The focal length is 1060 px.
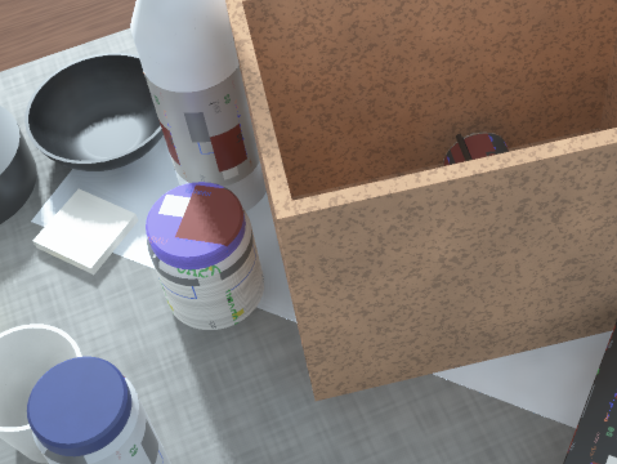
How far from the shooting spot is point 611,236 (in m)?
0.68

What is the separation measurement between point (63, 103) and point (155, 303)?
0.758 ft

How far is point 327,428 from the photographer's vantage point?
76.1 cm

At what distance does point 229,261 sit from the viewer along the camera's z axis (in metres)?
0.76

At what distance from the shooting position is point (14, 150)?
890 mm

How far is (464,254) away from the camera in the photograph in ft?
2.18

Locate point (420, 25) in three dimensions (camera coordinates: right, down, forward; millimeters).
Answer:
(81, -150, 763)

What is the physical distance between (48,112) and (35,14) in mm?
1131

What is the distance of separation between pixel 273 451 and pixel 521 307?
202 millimetres

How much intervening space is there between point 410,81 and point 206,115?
0.16 m

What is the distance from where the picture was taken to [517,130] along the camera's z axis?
2.880 ft

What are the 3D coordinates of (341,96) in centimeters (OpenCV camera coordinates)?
(2.6, -10.4, 80.4)

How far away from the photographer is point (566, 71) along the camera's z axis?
83.3 cm

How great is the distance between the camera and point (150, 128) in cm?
94.8

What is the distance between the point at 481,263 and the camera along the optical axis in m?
0.68

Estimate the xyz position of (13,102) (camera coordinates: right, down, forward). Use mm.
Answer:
(-276, -121, 993)
